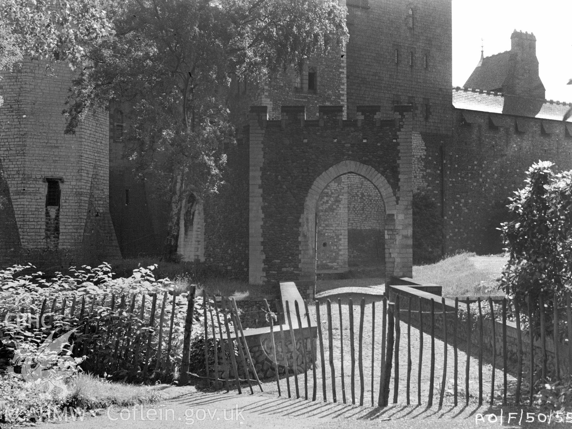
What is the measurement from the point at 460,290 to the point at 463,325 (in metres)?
5.29

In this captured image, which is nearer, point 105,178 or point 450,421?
point 450,421

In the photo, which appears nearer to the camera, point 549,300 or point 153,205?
point 549,300

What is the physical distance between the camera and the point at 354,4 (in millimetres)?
28498

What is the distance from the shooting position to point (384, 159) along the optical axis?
55.1ft

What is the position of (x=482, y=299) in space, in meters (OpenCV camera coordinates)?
(3.75, 1.62, 11.67)

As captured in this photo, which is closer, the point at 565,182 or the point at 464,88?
the point at 565,182

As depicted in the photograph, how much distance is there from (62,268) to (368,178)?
11.8 metres

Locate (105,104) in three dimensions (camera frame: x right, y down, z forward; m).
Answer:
(-5.71, -3.47, 19.33)

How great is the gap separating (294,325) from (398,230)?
29.4 ft

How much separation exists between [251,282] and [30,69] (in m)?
12.1

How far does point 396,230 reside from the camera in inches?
662

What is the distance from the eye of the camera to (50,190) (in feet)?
74.1

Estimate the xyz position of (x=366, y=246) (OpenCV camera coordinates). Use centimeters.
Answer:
(364, 143, 2765)

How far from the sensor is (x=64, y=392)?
5.76m

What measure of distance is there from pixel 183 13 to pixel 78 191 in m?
9.12

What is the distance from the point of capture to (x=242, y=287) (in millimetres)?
15845

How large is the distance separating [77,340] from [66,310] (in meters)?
0.58

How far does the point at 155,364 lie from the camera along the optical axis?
7.29 m

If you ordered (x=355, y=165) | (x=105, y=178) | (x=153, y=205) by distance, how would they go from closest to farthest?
(x=355, y=165)
(x=105, y=178)
(x=153, y=205)

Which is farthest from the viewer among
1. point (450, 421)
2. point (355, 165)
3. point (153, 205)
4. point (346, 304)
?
point (153, 205)

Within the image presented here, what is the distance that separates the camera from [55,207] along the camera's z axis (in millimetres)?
22522

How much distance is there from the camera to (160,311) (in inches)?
295
